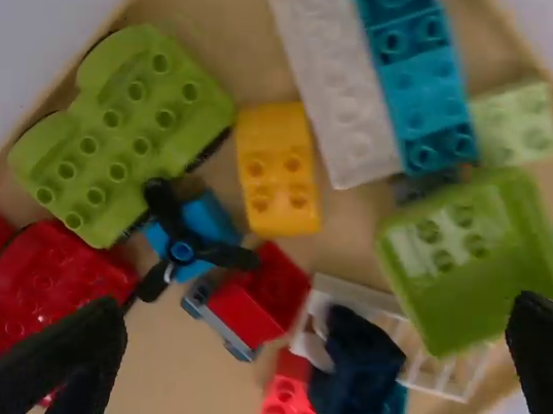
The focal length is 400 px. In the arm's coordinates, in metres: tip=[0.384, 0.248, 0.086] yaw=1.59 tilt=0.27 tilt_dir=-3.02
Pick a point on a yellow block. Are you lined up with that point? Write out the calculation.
Yellow block: at (277, 168)
Going straight down, the gripper lands at: (323, 210)
Error right in the image ≈ -0.021 m
Error up in the image ≈ 0.020 m
Image right, in the arm's axes = (cos(yaw), sin(yaw)) = (cos(1.59), sin(1.59)) = (-0.019, 1.000)
Image up, in the arm's axes = (-sin(yaw), cos(yaw)) = (-1.000, -0.019)
Move = error right × image right + error up × image up = -0.021 × (-0.019, 1.000) + 0.020 × (-1.000, -0.019) = (-0.020, -0.021) m
New position = tip + move = (0.384, 0.248) + (-0.020, -0.021) = (0.364, 0.227) m
Length of the move = √((-0.020)² + (-0.021)²) = 0.029 m
Lined up (within 0.02 m)? 0.029 ≥ 0.02, so no
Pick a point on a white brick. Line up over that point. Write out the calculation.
White brick: at (333, 65)
Going straight down, the gripper lands at: (323, 210)
Error right in the image ≈ 0.004 m
Error up in the image ≈ 0.064 m
Image right, in the arm's axes = (cos(yaw), sin(yaw)) = (cos(1.59), sin(1.59)) = (-0.019, 1.000)
Image up, in the arm's axes = (-sin(yaw), cos(yaw)) = (-1.000, -0.019)
Move = error right × image right + error up × image up = 0.004 × (-0.019, 1.000) + 0.064 × (-1.000, -0.019) = (-0.064, 0.003) m
New position = tip + move = (0.384, 0.248) + (-0.064, 0.003) = (0.320, 0.251) m
Length of the move = √((-0.064)² + 0.003²) = 0.064 m
Lined up already (within 0.02 m)? 0.064 ≥ 0.02, so no
